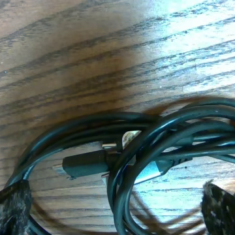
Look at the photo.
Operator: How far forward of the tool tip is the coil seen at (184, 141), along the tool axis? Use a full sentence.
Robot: In the pointing direction, the distance still to close between the jaws and the coil seen at (184, 141) is 1.4 centimeters.
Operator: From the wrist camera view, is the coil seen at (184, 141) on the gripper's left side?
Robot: No
